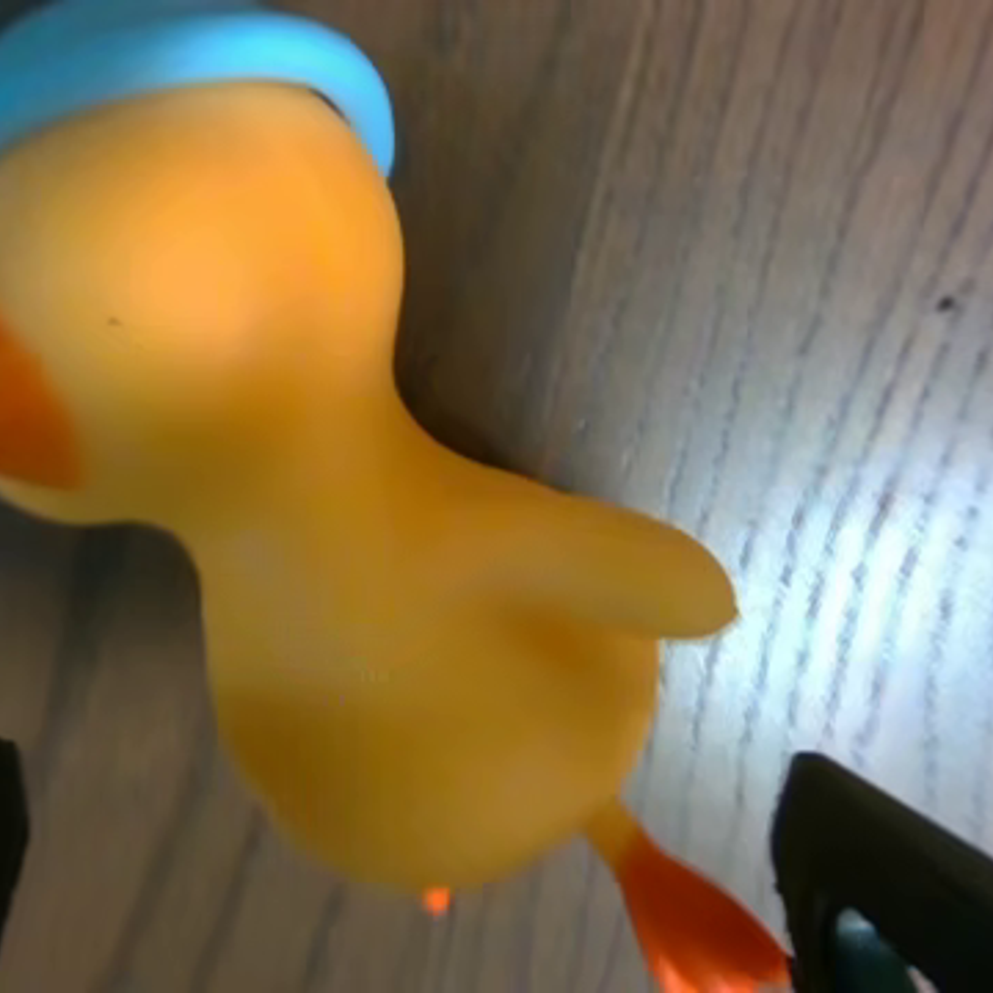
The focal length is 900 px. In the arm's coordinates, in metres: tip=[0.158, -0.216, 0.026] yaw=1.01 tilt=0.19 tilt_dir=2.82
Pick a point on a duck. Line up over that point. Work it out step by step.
Duck: at (139, 219)
Going straight down, the gripper lands at: (384, 818)
Offset right in the picture ≈ -0.021 m
Offset up in the picture ≈ 0.061 m
Picture right, in the arm's axes = (cos(yaw), sin(yaw)) = (cos(1.01), sin(1.01)) = (0.532, 0.847)
Picture up, in the arm's axes = (-sin(yaw), cos(yaw)) = (-0.847, 0.532)
Move = offset right · picture right + offset up · picture up = -0.021 · (0.532, 0.847) + 0.061 · (-0.847, 0.532) = (-0.063, 0.015) m
New position = tip + move = (0.158, -0.216) + (-0.063, 0.015) = (0.095, -0.201) m
Distance to move = √((-0.063)² + 0.015²) = 0.065 m
Lined up to begin with (within 0.02 m)? 0.065 ≥ 0.02, so no
